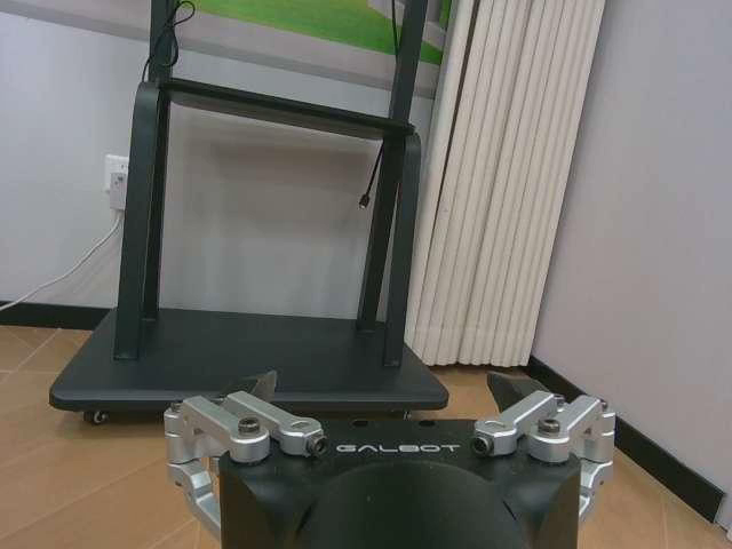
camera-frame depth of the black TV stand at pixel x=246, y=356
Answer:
897 mm
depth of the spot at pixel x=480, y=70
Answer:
1011 mm
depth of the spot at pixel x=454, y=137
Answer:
1037 mm
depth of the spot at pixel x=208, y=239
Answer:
1103 mm
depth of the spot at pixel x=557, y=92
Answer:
1057 mm
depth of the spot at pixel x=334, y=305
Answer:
1217 mm
